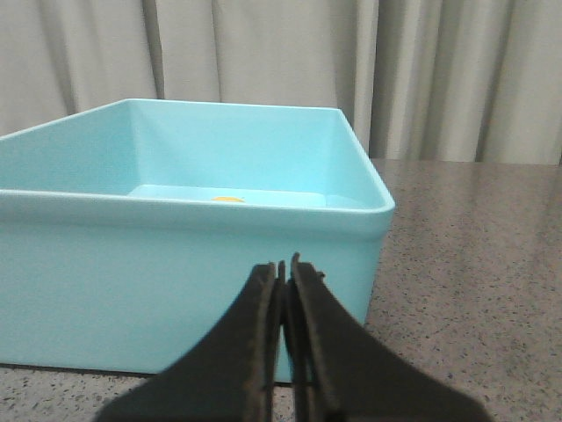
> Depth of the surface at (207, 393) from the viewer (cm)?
That's 5.8 centimeters.
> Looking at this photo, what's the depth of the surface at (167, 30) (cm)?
Estimated at 62.5 centimeters.
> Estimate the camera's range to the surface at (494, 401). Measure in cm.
Roughly 22.1 centimeters.
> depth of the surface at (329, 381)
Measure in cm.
6.2 centimeters or so.
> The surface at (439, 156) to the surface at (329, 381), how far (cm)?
Just about 71.9 centimeters.
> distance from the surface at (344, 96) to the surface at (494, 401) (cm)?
It comes to 54.1 centimeters.
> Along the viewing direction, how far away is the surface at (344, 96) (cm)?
The surface at (344, 96) sits about 69.5 centimeters away.
